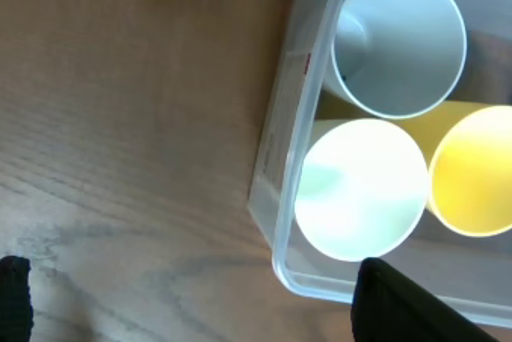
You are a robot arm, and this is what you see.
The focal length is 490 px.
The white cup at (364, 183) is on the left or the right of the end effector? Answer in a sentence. To reach the white cup at (364, 183), the hand has to go right.
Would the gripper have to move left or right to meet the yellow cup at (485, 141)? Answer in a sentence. In the photo, the yellow cup at (485, 141) is found to the right of the gripper.
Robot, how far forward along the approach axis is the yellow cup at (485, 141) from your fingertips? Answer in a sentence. Depth-wise, along the approach, the yellow cup at (485, 141) lies in front of the fingers by 17.4 centimetres.
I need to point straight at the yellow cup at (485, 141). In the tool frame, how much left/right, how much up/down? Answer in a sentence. It's 17.2 centimetres right and 6.8 centimetres down in the gripper's frame.
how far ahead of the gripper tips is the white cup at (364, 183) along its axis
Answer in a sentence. Looking down the gripper's axis, the fingertips are behind the white cup at (364, 183) by 15.1 centimetres.
